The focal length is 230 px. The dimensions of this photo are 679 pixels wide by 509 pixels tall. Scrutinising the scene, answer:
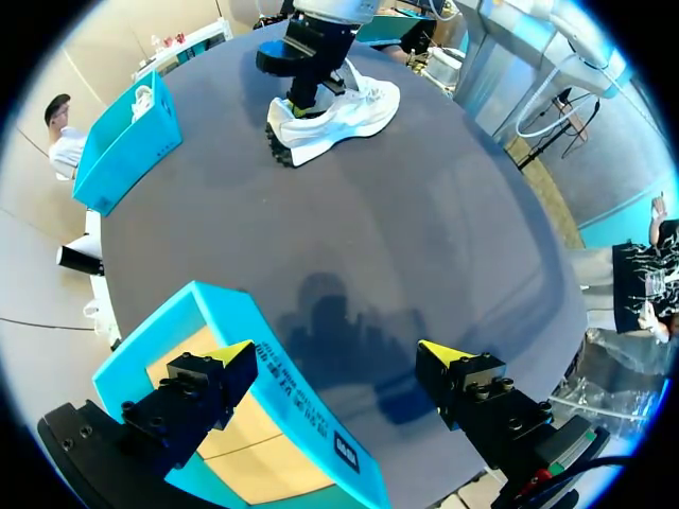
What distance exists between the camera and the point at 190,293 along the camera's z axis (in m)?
0.181

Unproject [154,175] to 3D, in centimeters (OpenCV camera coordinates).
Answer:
(-42.9, -19.7, 36.7)

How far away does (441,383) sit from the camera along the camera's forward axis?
77mm

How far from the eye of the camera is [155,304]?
30.7 cm

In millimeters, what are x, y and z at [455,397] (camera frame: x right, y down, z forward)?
(44, 51, 63)

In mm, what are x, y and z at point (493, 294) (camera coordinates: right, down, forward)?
(276, 62, 324)

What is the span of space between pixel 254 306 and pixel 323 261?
4.78 inches

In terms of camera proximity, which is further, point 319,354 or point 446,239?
point 446,239

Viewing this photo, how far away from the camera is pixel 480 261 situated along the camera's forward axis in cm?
33.6

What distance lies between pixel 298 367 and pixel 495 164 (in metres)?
0.568

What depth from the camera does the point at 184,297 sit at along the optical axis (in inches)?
7.02

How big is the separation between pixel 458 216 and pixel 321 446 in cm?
40.0

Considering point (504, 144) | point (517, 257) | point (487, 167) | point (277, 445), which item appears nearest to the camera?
point (277, 445)

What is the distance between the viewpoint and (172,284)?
31.6 centimetres

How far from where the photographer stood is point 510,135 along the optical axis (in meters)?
0.614

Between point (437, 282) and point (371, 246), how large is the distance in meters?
0.119

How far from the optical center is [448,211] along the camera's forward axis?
0.354 metres

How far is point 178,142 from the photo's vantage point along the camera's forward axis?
0.377 m

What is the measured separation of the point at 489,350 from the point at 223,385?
0.403 m

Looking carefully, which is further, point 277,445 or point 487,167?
point 487,167

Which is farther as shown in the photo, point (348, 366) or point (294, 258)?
point (294, 258)

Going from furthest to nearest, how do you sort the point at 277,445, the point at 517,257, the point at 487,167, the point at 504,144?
1. the point at 504,144
2. the point at 487,167
3. the point at 517,257
4. the point at 277,445

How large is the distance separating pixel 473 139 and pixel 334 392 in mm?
586
